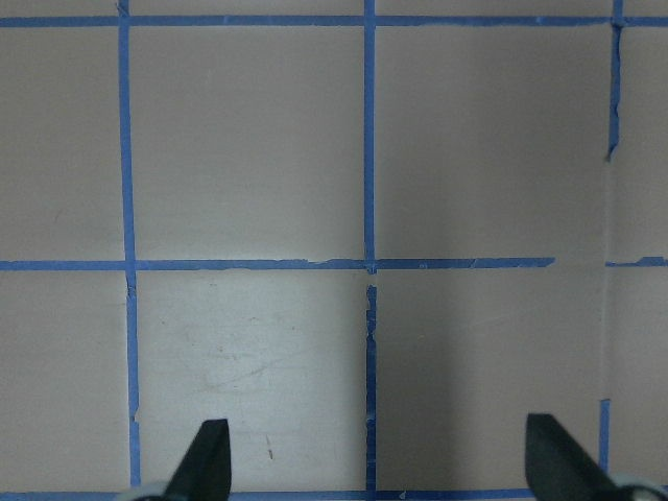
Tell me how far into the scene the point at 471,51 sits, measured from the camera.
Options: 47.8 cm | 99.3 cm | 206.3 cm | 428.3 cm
47.8 cm
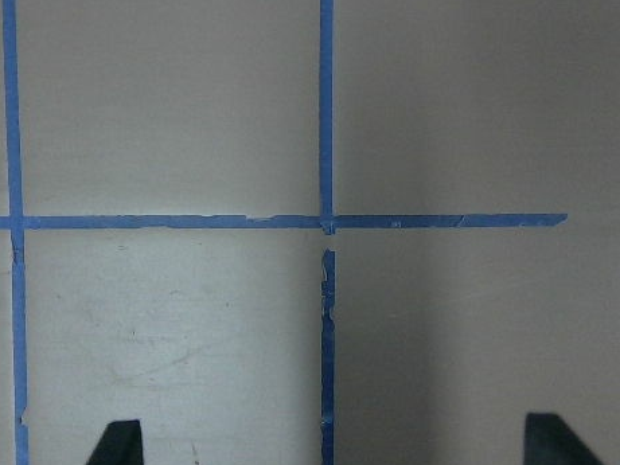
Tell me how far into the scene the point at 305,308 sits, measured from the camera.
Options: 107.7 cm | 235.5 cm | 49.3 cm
49.3 cm
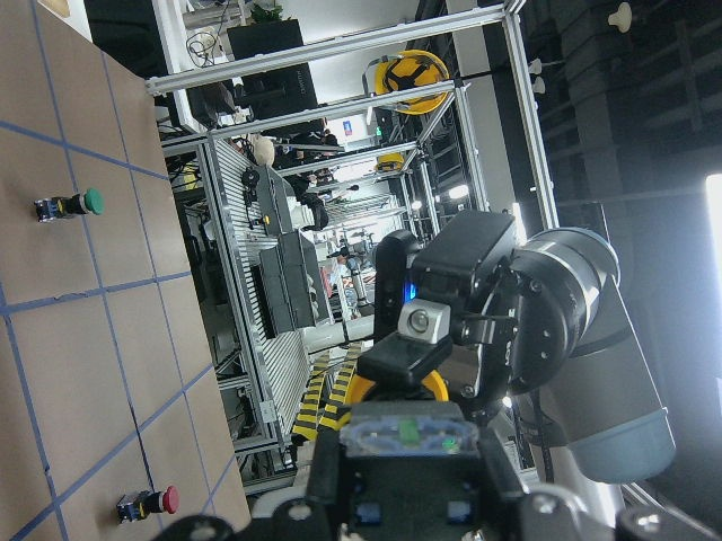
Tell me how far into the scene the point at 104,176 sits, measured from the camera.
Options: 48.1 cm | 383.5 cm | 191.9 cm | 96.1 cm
96.1 cm
